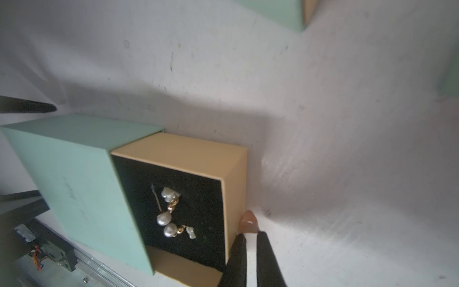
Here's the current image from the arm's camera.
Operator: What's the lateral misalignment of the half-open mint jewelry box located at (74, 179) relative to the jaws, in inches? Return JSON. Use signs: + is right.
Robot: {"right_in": -4.2}
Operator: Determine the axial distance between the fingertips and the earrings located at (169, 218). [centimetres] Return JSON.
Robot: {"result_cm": 1.9}
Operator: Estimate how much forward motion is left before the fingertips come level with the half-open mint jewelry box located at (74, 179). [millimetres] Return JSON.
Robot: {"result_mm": 20}
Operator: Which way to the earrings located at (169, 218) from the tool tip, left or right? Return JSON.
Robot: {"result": "left"}
